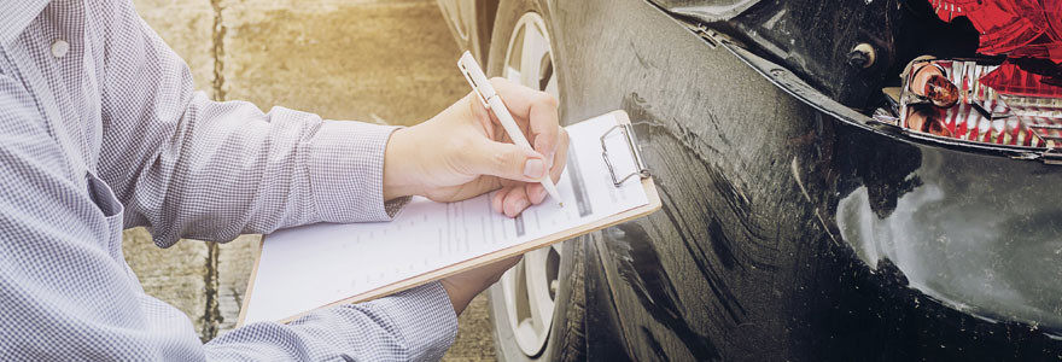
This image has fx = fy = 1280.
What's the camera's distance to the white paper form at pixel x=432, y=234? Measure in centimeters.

~94.2 centimeters.

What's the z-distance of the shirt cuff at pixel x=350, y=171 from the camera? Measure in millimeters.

~969 millimeters.

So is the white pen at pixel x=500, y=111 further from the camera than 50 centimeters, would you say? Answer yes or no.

Yes.

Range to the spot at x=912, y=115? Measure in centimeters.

~79.6 centimeters.

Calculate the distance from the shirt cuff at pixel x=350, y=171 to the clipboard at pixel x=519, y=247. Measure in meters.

~0.159 meters.

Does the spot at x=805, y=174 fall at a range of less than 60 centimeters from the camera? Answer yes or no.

No.

